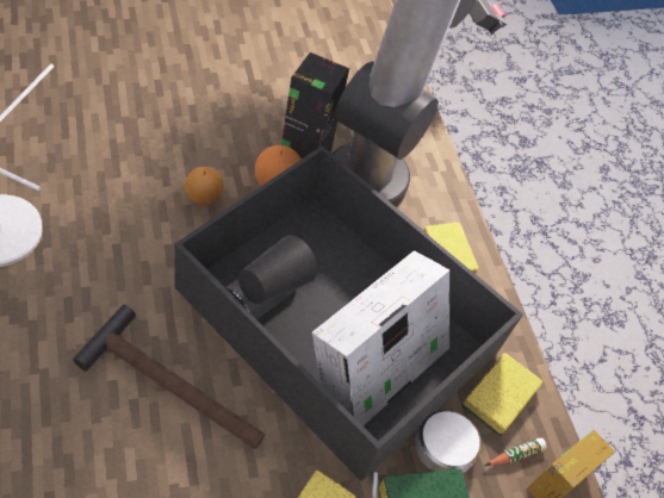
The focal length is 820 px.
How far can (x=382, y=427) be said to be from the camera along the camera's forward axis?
1172 millimetres

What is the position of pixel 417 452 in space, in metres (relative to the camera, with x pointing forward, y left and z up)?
(1.154, -0.117, -0.280)

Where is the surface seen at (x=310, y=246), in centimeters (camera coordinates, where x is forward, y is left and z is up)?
(133.1, 3.5, 0.5)

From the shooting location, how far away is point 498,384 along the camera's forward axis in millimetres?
1213

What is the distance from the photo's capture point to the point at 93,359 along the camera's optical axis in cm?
114.2

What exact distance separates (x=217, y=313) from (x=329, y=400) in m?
0.226

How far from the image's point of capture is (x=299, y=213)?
4.480 feet

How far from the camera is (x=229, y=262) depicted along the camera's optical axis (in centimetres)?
128.9

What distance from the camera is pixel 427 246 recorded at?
1.236 metres

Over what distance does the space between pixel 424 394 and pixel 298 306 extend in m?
0.228

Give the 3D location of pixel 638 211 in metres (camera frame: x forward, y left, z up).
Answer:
(2.724, -0.972, 0.121)

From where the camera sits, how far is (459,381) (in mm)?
1166

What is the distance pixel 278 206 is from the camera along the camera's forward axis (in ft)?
4.319

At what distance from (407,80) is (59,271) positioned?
59.9 cm

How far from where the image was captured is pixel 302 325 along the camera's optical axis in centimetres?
124.5

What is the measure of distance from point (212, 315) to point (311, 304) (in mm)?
162

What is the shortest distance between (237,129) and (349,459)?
63.5 centimetres
